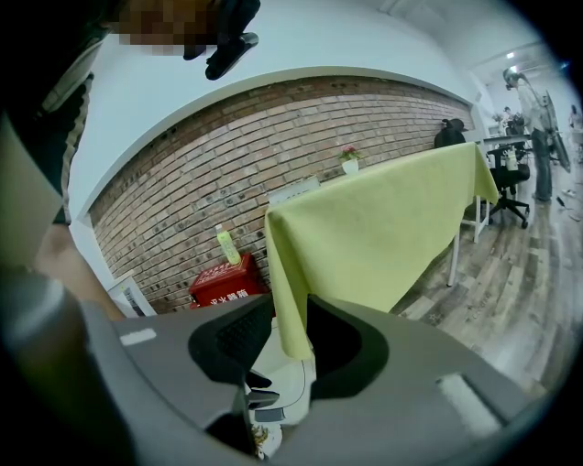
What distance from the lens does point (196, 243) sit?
747 mm

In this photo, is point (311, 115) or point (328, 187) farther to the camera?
point (311, 115)

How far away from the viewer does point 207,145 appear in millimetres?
637

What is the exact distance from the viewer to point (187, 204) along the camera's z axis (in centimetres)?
69.3

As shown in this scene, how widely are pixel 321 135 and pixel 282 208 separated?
0.786 metres

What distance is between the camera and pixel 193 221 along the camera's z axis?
71.8 cm

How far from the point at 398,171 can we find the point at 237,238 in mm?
779

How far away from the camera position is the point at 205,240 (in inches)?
29.60

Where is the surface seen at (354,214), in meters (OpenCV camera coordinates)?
(0.089, -0.026, 0.186)

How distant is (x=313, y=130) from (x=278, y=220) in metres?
0.797

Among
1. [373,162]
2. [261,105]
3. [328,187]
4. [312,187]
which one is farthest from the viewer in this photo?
[373,162]

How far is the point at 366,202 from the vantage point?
186 millimetres

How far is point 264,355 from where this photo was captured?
0.323m

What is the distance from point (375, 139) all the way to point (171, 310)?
1981 millimetres

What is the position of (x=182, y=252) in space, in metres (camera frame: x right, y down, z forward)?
(-0.687, 0.126, 0.746)

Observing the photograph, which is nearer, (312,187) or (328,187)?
(328,187)

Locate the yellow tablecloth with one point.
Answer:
(383,219)

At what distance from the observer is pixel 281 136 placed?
684 mm
